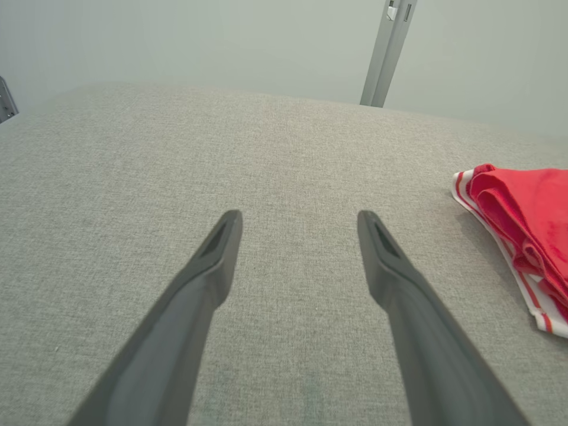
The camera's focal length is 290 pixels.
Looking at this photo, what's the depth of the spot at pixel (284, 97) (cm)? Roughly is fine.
Approximately 43 cm
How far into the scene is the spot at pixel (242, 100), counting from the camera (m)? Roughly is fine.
Approximately 0.40 m
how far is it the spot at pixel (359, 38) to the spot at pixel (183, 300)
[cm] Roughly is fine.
Approximately 76 cm
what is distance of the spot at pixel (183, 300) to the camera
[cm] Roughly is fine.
Approximately 7 cm
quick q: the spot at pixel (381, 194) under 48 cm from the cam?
Yes
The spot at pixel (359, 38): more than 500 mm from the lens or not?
Yes
